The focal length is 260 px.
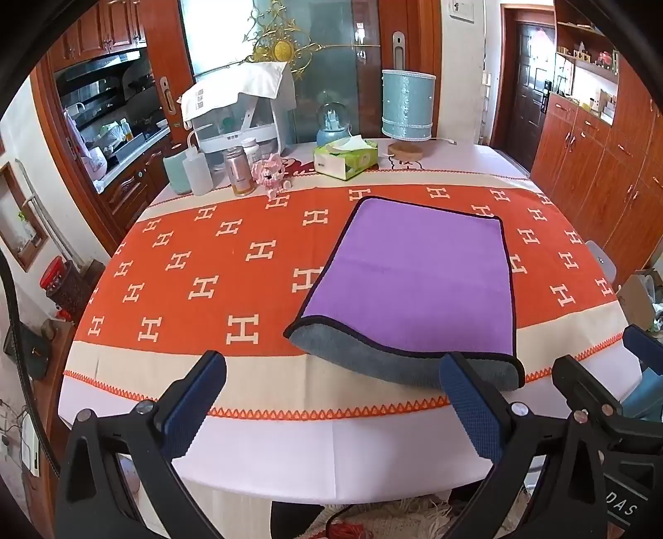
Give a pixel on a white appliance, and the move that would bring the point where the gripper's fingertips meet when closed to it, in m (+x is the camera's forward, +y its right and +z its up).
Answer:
(236,112), offset (0.442, -0.263, 0.510)

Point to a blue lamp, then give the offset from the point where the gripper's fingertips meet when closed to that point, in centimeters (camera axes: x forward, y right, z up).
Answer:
(408, 108), offset (35.8, 18.9, 44.7)

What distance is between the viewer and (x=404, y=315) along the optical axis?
1.031ft

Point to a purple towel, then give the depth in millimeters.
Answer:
(419, 274), 355 millimeters

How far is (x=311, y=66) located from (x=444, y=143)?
0.498m

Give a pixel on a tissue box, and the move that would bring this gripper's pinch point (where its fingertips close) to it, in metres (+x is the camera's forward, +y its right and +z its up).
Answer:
(346, 160), offset (0.374, 0.036, 0.293)

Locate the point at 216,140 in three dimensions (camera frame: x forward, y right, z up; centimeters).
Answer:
(58.0, -31.3, 38.9)

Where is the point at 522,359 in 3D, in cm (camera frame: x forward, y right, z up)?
(25.5, 25.4, -10.4)

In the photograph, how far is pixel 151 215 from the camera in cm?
55.7

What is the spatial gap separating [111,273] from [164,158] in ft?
1.091

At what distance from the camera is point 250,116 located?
1.813ft

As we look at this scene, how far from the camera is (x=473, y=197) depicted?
1.593 feet

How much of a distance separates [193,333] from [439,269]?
370 mm

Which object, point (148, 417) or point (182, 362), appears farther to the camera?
point (182, 362)

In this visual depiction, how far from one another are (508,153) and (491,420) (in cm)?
368.4

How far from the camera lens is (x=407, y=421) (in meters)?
0.235

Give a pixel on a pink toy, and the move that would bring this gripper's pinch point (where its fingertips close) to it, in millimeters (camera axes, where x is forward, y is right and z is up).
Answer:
[274,174], offset (368, -118, 259)

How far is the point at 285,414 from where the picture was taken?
0.820 feet

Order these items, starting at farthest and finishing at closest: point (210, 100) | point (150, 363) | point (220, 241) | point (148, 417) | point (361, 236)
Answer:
point (210, 100)
point (220, 241)
point (361, 236)
point (150, 363)
point (148, 417)

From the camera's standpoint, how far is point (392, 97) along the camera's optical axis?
1.603 ft

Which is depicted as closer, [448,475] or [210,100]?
[448,475]

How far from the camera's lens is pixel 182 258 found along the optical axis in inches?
16.85
